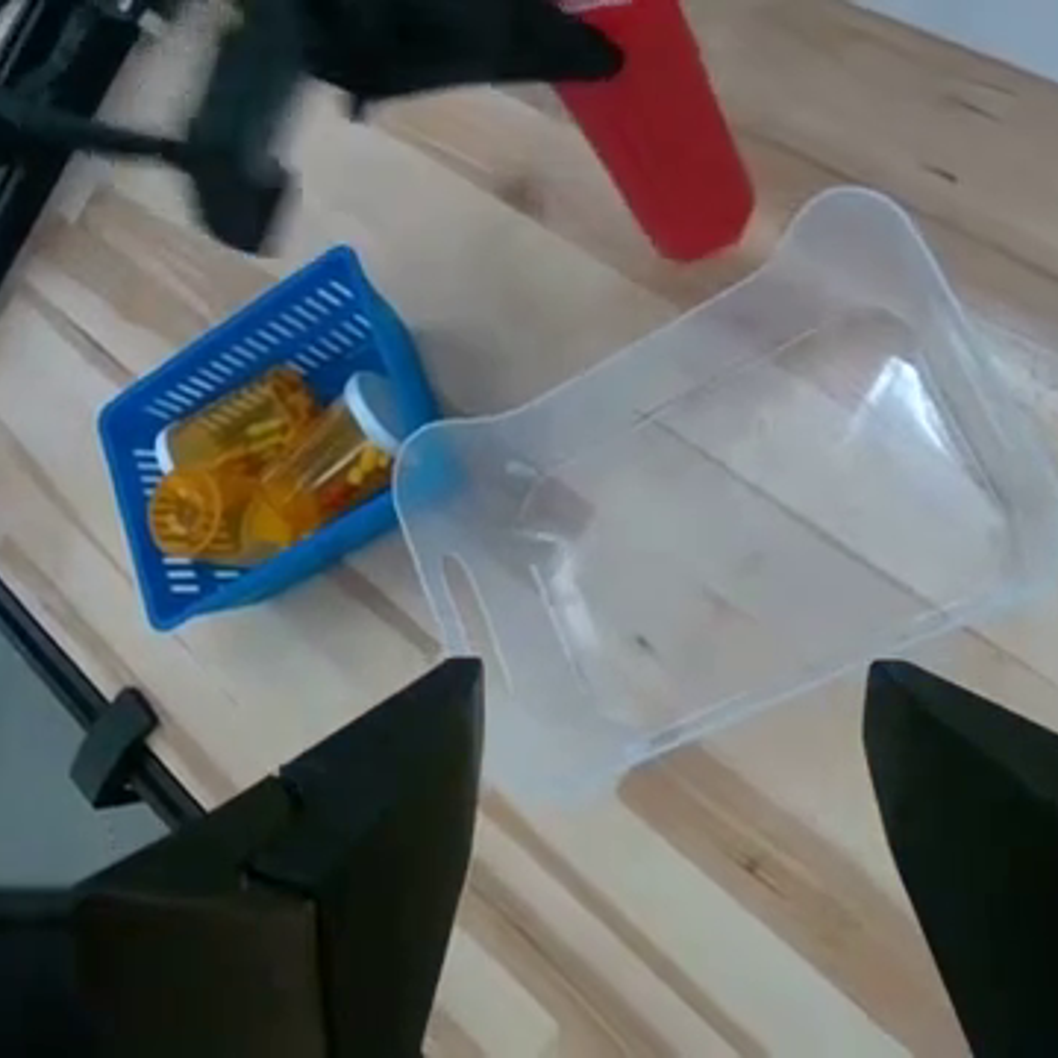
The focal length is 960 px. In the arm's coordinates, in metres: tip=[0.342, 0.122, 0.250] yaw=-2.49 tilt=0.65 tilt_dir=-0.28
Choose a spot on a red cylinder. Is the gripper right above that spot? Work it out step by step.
Red cylinder: pixel (653, 121)
Going straight down, the gripper lands at: (912, 681)
Offset right in the image ≈ -0.062 m
Offset up in the image ≈ 0.178 m
Image right, in the arm's axes = (cos(yaw), sin(yaw)) = (cos(-2.49), sin(-2.49)) = (-0.795, -0.606)
Image up, in the arm's axes = (-sin(yaw), cos(yaw)) = (0.606, -0.795)
Move = offset right × image right + offset up × image up = -0.062 × (-0.795, -0.606) + 0.178 × (0.606, -0.795) = (0.157, -0.104) m
Goal = tip + move = (0.342, 0.122) + (0.157, -0.104) = (0.499, 0.018) m
Length of the move = √(0.157² + (-0.104)²) = 0.188 m
Lined up (within 0.02 m)? 0.188 ≥ 0.02, so no
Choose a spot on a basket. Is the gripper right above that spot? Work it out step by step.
Basket: pixel (321, 327)
Going straight down, the gripper lands at: (912, 681)
Offset right in the image ≈ -0.244 m
Offset up in the image ≈ 0.156 m
Image right, in the arm's axes = (cos(yaw), sin(yaw)) = (cos(-2.49), sin(-2.49)) = (-0.795, -0.606)
Image up, in the arm's axes = (-sin(yaw), cos(yaw)) = (0.606, -0.795)
Move = offset right × image right + offset up × image up = -0.244 × (-0.795, -0.606) + 0.156 × (0.606, -0.795) = (0.289, 0.024) m
Goal = tip + move = (0.342, 0.122) + (0.289, 0.024) = (0.631, 0.146) m
Length of the move = √(0.289² + 0.024²) = 0.290 m
Lined up (within 0.02 m)? 0.290 ≥ 0.02, so no
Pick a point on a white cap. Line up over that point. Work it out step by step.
White cap: pixel (365, 392)
Going straight down, the gripper lands at: (912, 681)
Offset right in the image ≈ -0.206 m
Offset up in the image ≈ 0.117 m
Image right, in the arm's axes = (cos(yaw), sin(yaw)) = (cos(-2.49), sin(-2.49)) = (-0.795, -0.606)
Image up, in the arm's axes = (-sin(yaw), cos(yaw)) = (0.606, -0.795)
Move = offset right × image right + offset up × image up = -0.206 × (-0.795, -0.606) + 0.117 × (0.606, -0.795) = (0.235, 0.032) m
Goal = tip + move = (0.342, 0.122) + (0.235, 0.032) = (0.577, 0.154) m
Length of the move = √(0.235² + 0.032²) = 0.237 m
Lined up already (within 0.02 m)? 0.237 ≥ 0.02, so no
